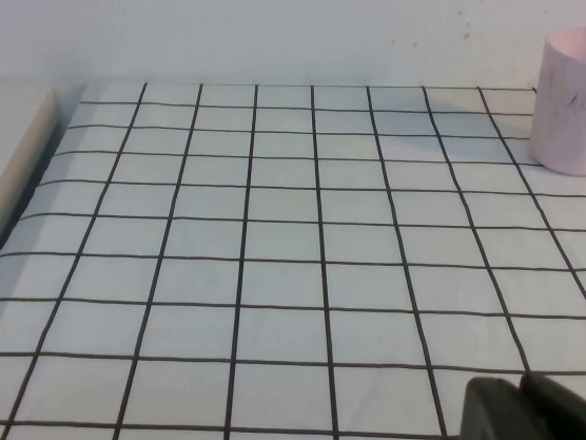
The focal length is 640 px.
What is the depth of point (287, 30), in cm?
56.4
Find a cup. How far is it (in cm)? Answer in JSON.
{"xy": [573, 100], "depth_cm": 44.4}
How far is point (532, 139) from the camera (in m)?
0.503
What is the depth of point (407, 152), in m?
0.508
